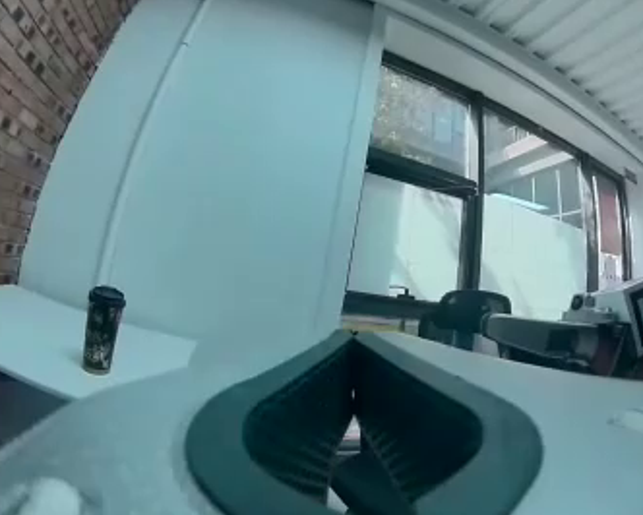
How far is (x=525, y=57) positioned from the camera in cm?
153.0

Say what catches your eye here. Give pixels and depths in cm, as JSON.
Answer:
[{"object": "bottle", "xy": [105, 332], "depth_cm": 60.8}]

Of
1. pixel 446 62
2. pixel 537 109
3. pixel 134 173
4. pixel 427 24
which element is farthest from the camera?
pixel 537 109

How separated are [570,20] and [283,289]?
2527 mm

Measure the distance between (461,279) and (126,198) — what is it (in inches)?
74.62

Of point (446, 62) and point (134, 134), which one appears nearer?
point (134, 134)

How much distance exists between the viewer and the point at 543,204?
209.4 centimetres

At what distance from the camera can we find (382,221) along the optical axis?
171.0cm

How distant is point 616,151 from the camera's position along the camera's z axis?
206.1cm

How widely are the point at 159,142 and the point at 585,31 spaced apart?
2.814 m

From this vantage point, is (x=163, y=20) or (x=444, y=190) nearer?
(x=163, y=20)

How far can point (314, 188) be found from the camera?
1.269 m

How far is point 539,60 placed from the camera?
5.156ft

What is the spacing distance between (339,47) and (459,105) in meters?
1.131

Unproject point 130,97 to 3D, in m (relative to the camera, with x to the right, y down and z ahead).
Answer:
(-0.875, -0.665, 1.067)

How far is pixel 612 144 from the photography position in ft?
6.530

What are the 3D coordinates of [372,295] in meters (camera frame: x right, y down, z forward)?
(0.277, 0.211, 1.606)

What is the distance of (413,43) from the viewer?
1.538 meters
